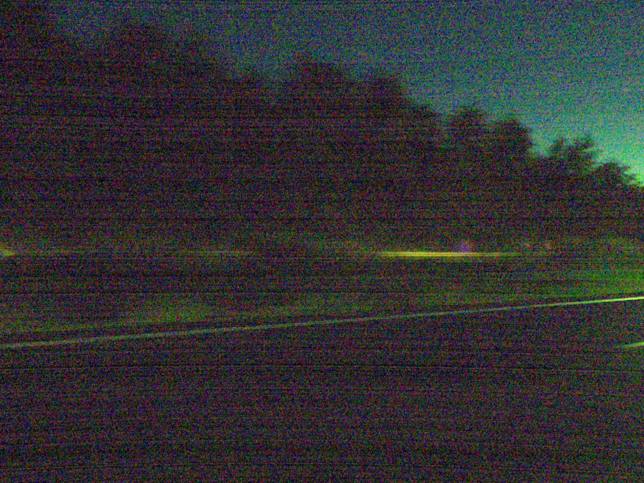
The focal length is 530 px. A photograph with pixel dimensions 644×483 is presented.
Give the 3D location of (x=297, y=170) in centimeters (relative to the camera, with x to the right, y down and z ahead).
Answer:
(-203, -534, 4144)

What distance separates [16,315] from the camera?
809cm

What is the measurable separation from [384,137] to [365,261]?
102ft

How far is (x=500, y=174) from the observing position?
5675cm

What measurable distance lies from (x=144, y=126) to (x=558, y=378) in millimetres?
33663

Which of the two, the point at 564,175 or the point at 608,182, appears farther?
the point at 608,182

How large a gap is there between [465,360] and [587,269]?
1481 centimetres

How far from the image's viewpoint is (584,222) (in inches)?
2548

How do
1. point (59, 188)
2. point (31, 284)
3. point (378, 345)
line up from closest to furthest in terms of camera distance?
1. point (378, 345)
2. point (31, 284)
3. point (59, 188)

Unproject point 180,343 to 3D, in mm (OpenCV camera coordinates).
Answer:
(-2035, 1408, 7399)

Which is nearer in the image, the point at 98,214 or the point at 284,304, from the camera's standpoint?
the point at 284,304

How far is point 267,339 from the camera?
789 cm

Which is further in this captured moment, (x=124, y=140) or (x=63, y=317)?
(x=124, y=140)

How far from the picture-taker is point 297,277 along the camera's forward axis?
12.2 metres

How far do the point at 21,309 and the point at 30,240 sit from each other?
22.1 meters

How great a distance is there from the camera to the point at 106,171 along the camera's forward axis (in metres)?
32.4

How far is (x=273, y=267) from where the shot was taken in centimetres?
1263

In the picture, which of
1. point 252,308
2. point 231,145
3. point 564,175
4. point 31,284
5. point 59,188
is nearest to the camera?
point 31,284

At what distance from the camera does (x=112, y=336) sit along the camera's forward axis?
7691 mm

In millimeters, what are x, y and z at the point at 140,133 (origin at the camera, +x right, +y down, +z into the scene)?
(-12320, -7062, 34919)

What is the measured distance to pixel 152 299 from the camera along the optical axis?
9841 mm

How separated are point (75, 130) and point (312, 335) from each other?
90.0 feet

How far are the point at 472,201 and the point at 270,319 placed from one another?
1745 inches
